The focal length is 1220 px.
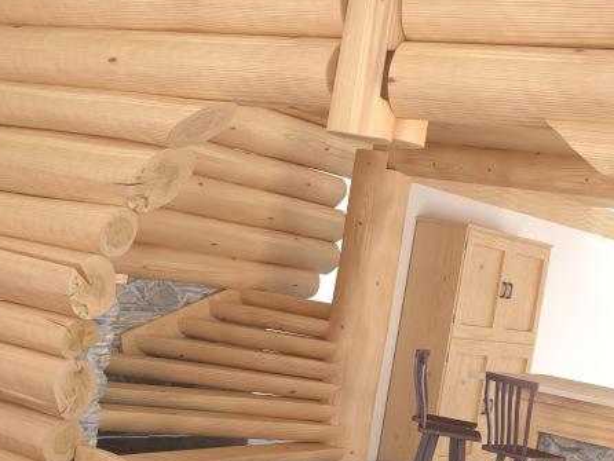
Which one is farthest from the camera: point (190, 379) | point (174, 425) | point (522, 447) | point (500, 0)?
point (190, 379)

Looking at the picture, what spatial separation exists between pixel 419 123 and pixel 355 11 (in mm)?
801

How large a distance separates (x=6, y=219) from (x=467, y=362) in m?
4.81

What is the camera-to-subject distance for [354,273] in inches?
436

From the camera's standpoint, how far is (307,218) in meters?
12.4

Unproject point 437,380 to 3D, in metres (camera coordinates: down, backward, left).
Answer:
(1.42, -11.44, -1.23)

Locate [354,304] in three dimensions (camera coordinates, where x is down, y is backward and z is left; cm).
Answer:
(68, -1106, -43)

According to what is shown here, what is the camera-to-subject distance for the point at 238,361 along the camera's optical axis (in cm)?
1097

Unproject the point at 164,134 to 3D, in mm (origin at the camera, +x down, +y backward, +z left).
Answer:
(-631, -8181, 932)

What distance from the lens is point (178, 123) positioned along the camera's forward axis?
8.07 m

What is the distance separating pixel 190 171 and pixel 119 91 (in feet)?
2.38

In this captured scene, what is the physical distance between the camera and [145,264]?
10.7m

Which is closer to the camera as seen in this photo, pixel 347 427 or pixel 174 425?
pixel 174 425

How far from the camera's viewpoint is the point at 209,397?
10287mm

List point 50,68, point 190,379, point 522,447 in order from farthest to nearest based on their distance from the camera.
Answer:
1. point 190,379
2. point 50,68
3. point 522,447

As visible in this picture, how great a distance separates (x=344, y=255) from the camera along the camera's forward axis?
1120 centimetres

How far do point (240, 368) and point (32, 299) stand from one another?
9.16ft

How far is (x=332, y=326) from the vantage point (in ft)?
36.6

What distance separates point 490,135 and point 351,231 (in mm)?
1979

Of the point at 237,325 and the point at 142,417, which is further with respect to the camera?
the point at 237,325

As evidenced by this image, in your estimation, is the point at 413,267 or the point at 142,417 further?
the point at 413,267

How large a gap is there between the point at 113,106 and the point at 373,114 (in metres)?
2.17

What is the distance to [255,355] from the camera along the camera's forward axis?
10.9 metres
